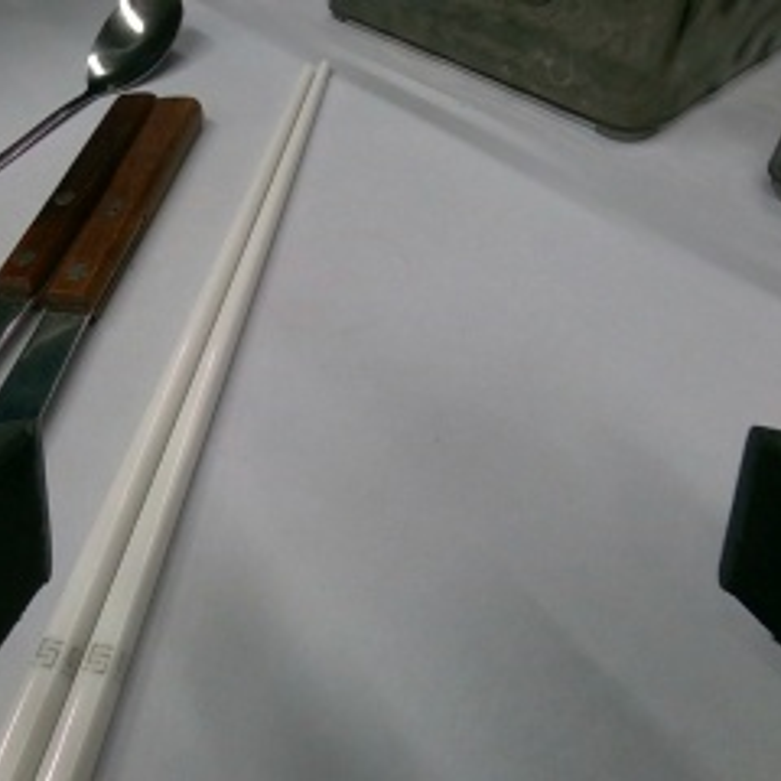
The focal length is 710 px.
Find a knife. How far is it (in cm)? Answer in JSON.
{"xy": [86, 278], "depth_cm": 18.6}
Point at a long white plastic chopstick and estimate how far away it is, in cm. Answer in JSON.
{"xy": [76, 746], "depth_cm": 11.8}
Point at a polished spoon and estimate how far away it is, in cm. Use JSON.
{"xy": [131, 43], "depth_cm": 26.7}
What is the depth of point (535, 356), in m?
0.16
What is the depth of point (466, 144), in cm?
21.5
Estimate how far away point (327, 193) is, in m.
0.21
